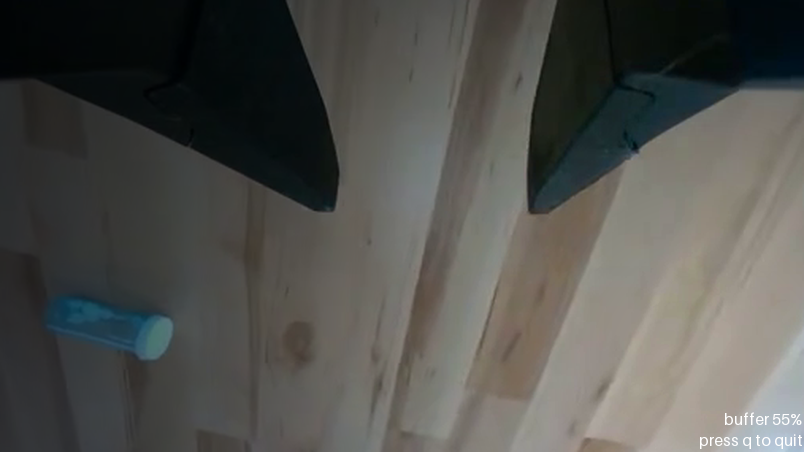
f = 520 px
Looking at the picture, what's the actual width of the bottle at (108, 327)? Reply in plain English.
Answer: 24 mm wide.
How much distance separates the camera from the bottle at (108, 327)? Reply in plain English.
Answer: Depth: 299 mm.
